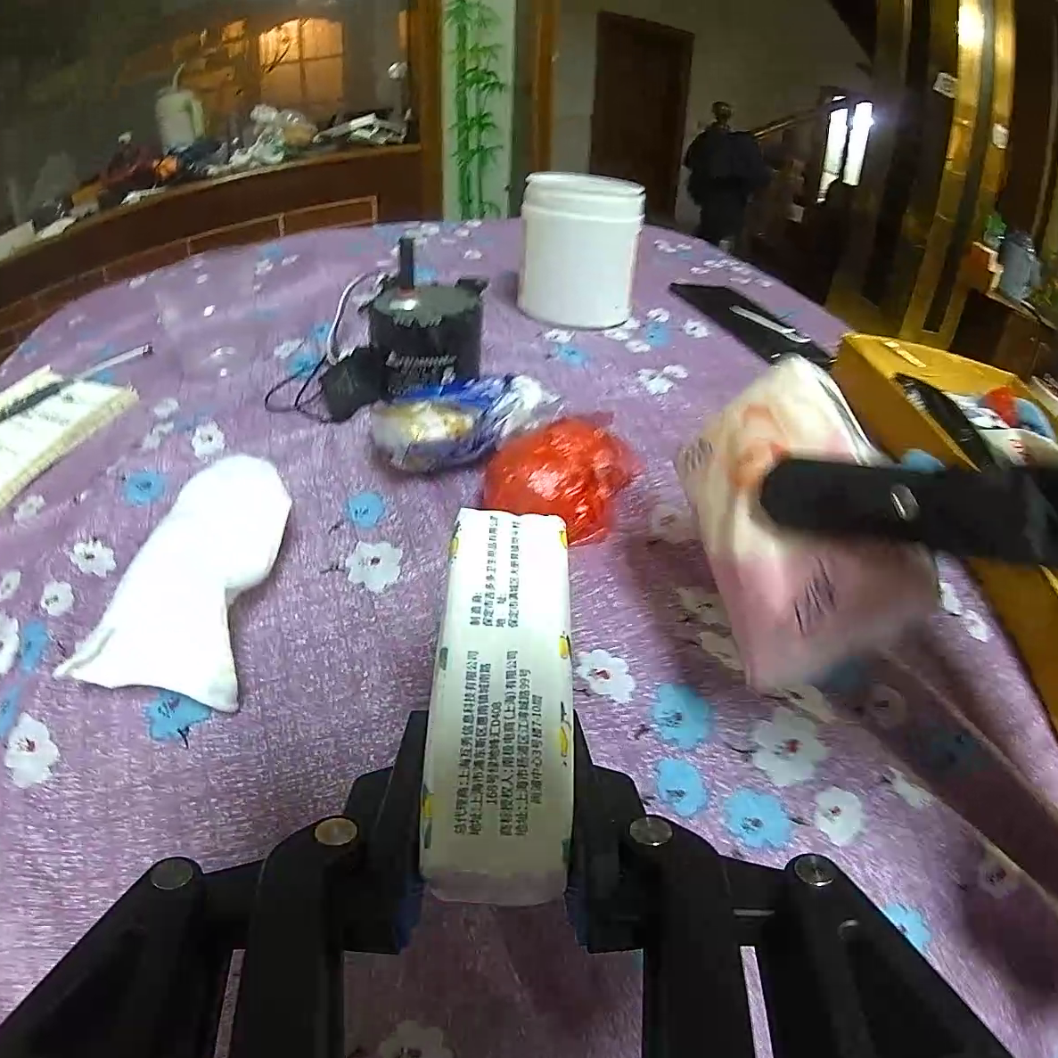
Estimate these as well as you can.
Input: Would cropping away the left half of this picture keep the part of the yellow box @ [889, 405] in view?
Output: Yes
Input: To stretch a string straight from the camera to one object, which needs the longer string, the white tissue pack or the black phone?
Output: The black phone
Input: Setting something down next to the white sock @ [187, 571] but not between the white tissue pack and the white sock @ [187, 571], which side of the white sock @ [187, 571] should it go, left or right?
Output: Left
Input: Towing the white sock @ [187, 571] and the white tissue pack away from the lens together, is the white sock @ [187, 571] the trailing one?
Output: No
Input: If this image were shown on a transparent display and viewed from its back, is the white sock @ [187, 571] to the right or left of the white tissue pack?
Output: Right
